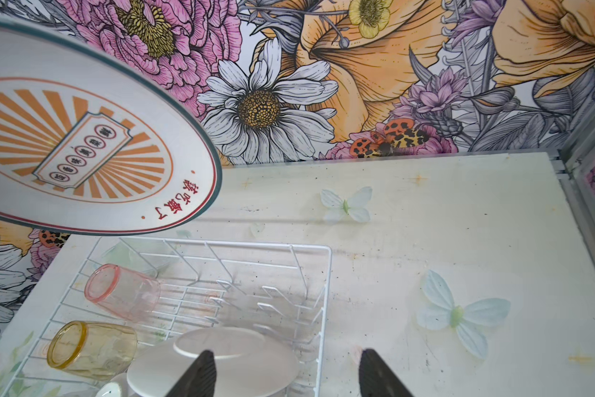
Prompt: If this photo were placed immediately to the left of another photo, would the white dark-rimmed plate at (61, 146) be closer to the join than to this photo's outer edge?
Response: no

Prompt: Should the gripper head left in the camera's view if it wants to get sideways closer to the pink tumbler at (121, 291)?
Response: yes

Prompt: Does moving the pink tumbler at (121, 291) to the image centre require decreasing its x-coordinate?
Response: no

